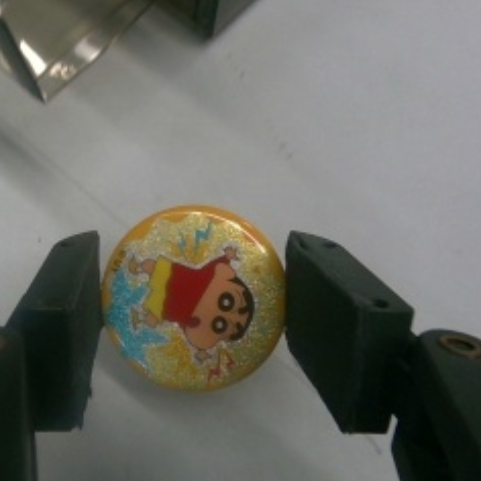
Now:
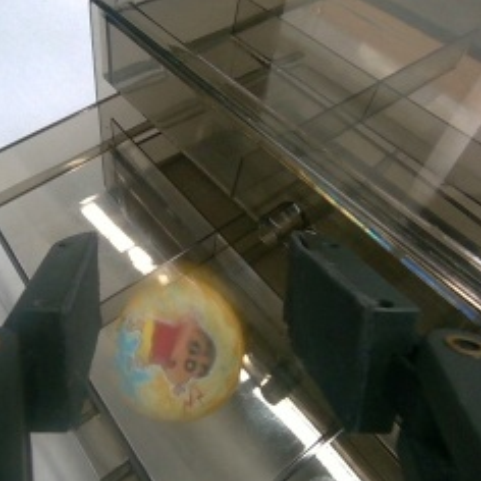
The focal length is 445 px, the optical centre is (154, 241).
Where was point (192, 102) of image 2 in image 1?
out of view
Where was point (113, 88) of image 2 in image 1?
out of view
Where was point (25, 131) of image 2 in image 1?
out of view
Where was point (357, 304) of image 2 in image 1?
on the gripper
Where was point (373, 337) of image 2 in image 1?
on the gripper
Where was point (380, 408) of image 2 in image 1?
on the gripper
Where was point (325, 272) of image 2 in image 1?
on the gripper
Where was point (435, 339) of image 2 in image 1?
on the gripper
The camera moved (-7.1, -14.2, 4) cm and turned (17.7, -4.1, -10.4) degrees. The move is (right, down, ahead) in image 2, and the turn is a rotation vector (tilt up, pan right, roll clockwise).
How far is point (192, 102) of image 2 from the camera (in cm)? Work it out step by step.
Same point in image 1: out of view, so can't triangulate
Estimated depth ≈ 13.5 cm
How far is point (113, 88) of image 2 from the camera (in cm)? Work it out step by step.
Same point in image 1: out of view, so can't triangulate
Estimated depth ≈ 17.3 cm
